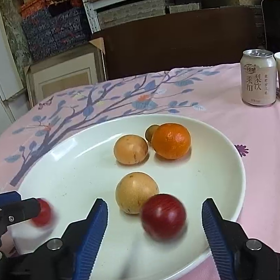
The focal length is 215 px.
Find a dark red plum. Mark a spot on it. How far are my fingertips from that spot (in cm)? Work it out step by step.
Where the fingertips would meet: at (157, 208), depth ≈ 12.9 cm
Dark red plum: at (163, 216), depth ≈ 15.9 cm
Forward = object depth - fingertip depth = 15.9 - 12.9 = 3.0 cm
Right of the fingertips ≈ 0.6 cm
Down from the fingertips ≈ 1.5 cm
Total distance = √(forward² + right² + down²) = √(3.0² + 0.6² + 1.5²) = 3.4 cm
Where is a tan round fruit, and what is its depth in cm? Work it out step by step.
Location: (131, 149)
Opposite edges: (113, 150), (148, 150)
Size in pixels = 148 - 113 = 35 px
Physical size ≈ 4.5 cm
Depth = focal length · physical size / size in pixels = 215 · 4.5 / 35 = 27.6 cm
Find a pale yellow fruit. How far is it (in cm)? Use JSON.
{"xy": [137, 192], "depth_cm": 19.1}
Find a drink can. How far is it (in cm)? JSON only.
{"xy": [257, 77], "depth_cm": 30.6}
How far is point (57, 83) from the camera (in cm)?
122.0
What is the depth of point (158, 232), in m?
0.161
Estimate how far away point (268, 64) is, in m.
0.291
